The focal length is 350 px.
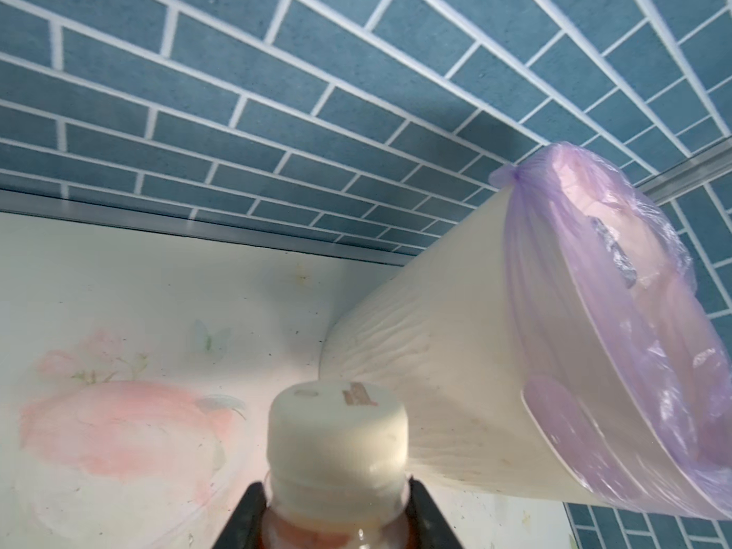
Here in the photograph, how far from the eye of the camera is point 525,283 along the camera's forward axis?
0.22m

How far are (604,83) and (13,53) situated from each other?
496 mm

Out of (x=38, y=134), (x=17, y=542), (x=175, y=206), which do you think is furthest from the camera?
(x=175, y=206)

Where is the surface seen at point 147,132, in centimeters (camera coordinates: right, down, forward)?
(-19.2, -11.5, 29.5)

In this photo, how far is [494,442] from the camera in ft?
0.83

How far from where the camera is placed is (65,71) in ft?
0.77

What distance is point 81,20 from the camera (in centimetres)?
21.2

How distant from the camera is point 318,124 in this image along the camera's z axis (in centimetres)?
33.5

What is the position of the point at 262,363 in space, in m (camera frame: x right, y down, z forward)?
(-0.119, 0.096, 0.386)

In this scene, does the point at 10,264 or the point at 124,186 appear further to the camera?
the point at 124,186

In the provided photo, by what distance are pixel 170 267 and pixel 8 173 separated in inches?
6.01

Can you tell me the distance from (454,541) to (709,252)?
2.287 feet

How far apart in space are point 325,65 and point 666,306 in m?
0.37

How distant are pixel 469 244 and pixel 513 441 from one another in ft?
0.43

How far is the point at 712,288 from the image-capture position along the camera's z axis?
0.56 metres

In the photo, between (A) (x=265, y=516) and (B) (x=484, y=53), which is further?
(B) (x=484, y=53)

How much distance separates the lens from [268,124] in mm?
320

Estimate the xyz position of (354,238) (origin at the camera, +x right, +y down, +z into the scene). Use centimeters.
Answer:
(-2.1, -5.0, 54.8)

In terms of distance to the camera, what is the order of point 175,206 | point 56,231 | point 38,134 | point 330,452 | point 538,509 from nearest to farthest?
point 330,452 → point 38,134 → point 56,231 → point 175,206 → point 538,509

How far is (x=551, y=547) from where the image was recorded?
0.57 meters

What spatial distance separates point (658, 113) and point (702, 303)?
0.966 ft

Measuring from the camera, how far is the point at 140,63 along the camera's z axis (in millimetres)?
244

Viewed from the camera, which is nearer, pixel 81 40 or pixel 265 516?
pixel 265 516
